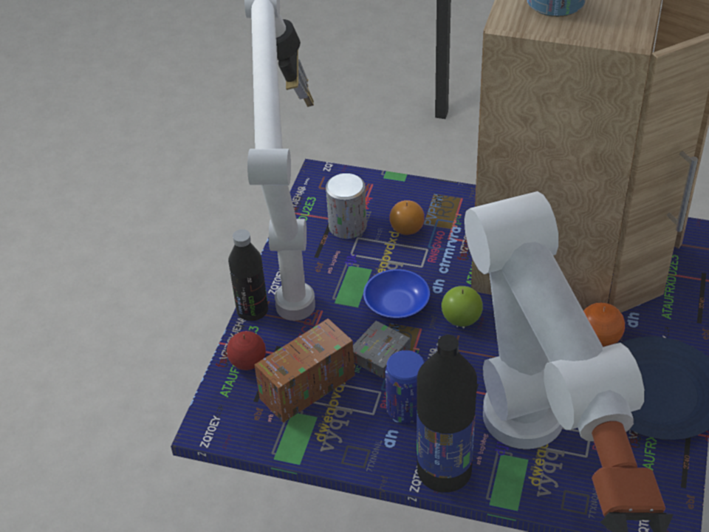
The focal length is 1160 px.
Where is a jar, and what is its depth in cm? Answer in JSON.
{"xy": [402, 386], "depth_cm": 186.9}
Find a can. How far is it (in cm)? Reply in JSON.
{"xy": [346, 205], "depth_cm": 218.8}
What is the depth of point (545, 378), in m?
1.73
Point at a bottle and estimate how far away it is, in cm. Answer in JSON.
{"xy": [445, 417], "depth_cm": 170.4}
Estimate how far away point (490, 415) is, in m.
1.90
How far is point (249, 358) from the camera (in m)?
1.99
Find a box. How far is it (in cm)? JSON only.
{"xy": [379, 347], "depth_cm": 202.0}
